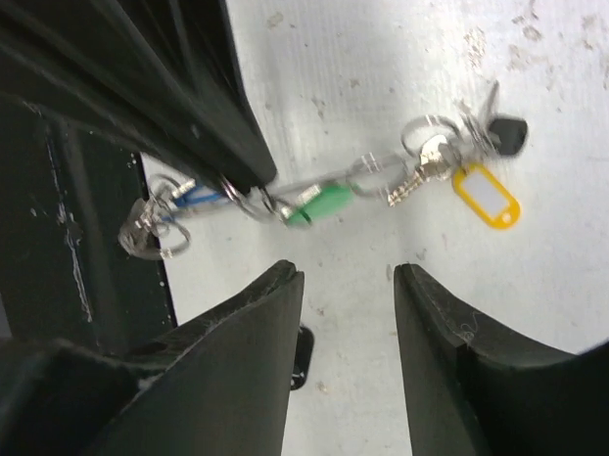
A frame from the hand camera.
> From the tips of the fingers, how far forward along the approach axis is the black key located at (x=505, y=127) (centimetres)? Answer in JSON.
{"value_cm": 12.3}
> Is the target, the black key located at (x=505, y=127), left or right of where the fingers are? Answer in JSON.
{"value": "right"}
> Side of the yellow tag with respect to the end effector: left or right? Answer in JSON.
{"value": "right"}
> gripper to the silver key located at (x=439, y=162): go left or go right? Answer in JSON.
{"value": "right"}
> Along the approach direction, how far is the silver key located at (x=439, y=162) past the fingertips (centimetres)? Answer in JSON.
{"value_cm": 11.4}
